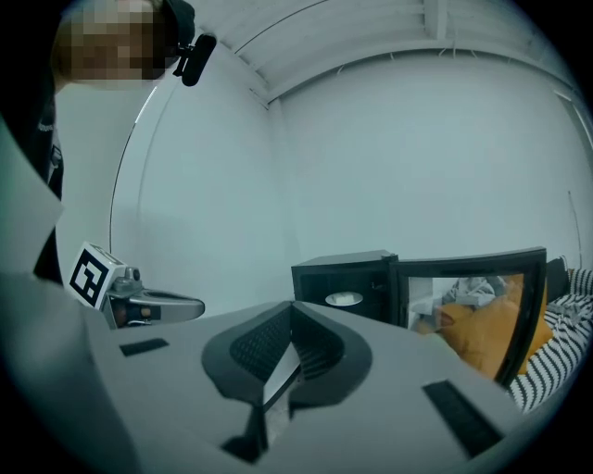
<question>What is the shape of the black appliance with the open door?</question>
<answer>The black appliance is box-shaped.</answer>
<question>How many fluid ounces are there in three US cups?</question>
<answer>There are 24 US fluid ounces in three US cups.</answer>
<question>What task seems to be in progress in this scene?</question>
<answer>A person appears to be using hand-held grippers near an open, microwave-like appliance, perhaps to operate its door or to move something in or out of it.</answer>
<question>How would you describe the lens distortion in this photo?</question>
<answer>Strong fisheye distortion with dark corners.</answer>
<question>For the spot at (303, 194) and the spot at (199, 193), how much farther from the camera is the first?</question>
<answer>About 481 mm.</answer>
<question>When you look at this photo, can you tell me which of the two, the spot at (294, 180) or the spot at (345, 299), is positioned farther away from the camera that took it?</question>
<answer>The spot at (294, 180).</answer>
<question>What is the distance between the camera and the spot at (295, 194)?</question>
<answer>About 1107 mm.</answer>
